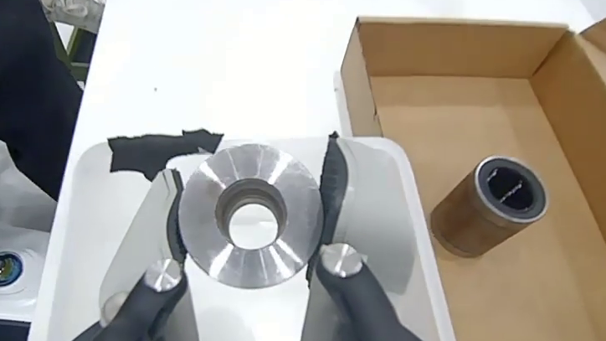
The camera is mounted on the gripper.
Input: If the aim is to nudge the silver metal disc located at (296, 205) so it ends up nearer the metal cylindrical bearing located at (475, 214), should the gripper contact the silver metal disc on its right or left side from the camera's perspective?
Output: left
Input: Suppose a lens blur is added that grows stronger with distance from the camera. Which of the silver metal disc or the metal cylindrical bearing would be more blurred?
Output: the metal cylindrical bearing
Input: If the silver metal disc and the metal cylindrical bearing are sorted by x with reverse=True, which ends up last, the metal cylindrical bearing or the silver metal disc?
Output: the silver metal disc
